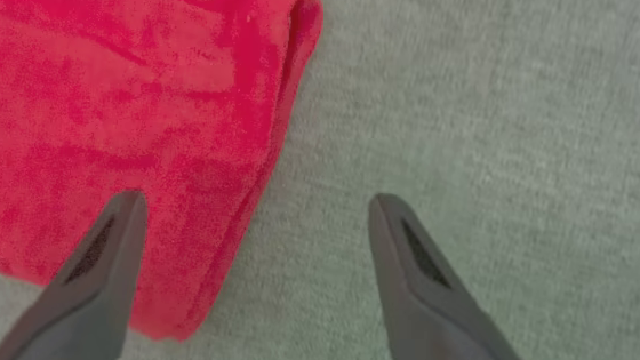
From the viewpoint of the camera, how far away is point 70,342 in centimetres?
7.2

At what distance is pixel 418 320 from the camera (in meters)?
0.087

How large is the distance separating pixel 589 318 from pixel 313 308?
6.7 centimetres

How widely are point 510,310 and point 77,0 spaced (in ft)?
0.429

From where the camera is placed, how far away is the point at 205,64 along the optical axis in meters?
0.132

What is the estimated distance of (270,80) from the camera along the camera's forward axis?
0.430 ft

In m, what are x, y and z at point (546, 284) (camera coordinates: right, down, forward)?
(0.055, 0.025, 0.149)

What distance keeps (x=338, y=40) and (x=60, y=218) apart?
0.277 feet

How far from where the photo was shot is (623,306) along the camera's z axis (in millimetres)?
150

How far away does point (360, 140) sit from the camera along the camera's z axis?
0.484ft

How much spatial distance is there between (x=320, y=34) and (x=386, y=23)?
18mm

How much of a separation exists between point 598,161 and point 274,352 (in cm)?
9.5

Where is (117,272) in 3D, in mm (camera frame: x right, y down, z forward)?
(-31, 14, 85)

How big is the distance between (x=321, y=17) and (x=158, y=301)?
80 millimetres

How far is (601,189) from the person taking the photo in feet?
0.499

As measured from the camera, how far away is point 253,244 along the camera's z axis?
144mm

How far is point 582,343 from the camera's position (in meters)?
0.149

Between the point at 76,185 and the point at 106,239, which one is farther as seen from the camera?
the point at 76,185

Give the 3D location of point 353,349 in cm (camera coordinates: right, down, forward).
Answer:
(0.8, 4.1, 14.5)

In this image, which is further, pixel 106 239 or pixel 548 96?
pixel 548 96
